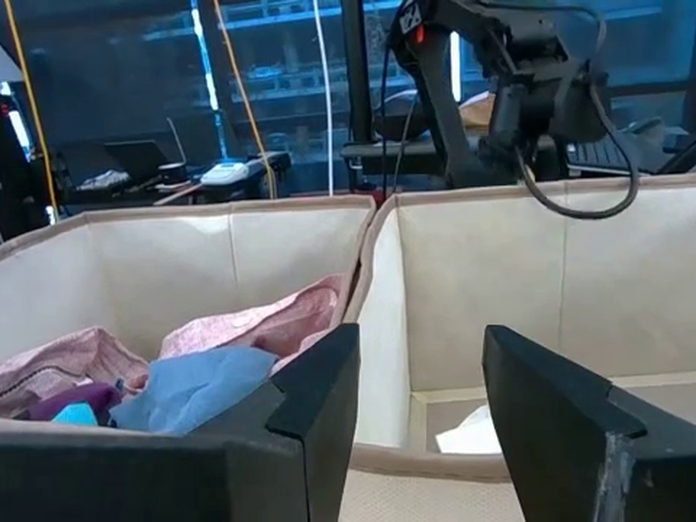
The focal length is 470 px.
Q1. Does pixel x=598, y=292 or pixel x=110, y=305 sit farther from the camera?
A1. Pixel x=110, y=305.

Q2. If I'm looking through this camera, how far away is pixel x=582, y=363? [mm]
A2. 423 mm.

Q3. Please give distance of pixel x=598, y=292 from pixel x=582, y=363. [mm]
A3. 72 mm.

Q4. Estimate the camera's range to pixel x=664, y=57. [mm]
A4. 2603 mm.

Q5. Does pixel x=32, y=181 lie beyond 1000 mm of the camera? Yes or no?
A5. Yes.

Q6. I want to know how far pixel x=524, y=152 is from the camera. [mm]
A6. 434 mm.

